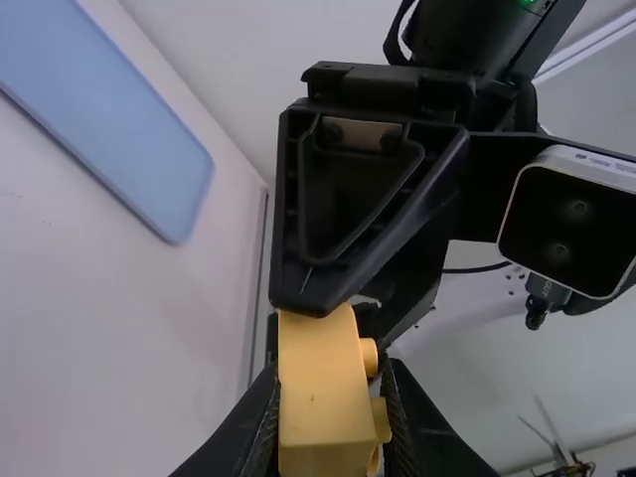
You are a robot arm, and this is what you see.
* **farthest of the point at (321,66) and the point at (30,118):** the point at (30,118)
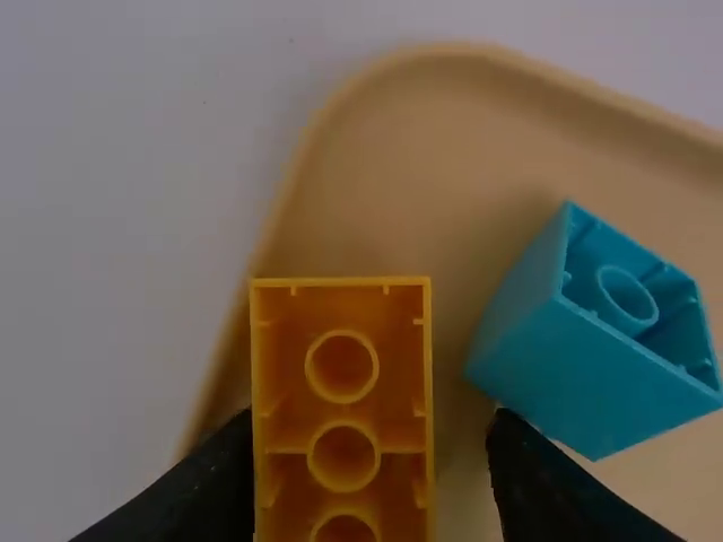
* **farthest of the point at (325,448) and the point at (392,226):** the point at (392,226)
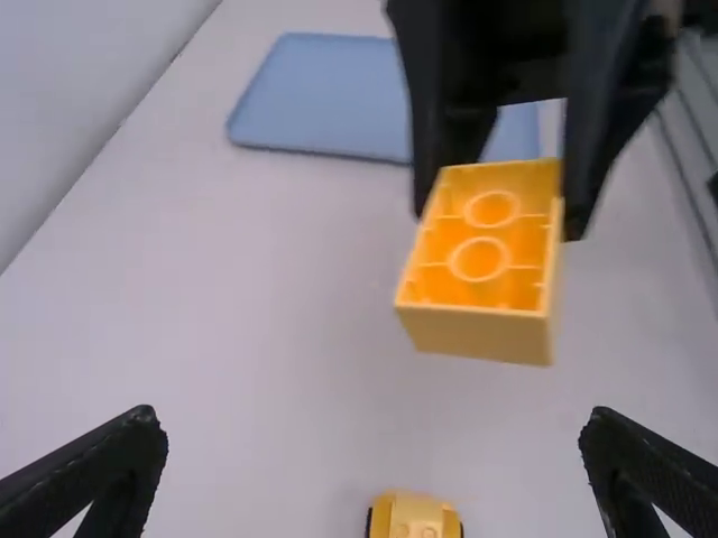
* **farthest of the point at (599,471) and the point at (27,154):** the point at (27,154)
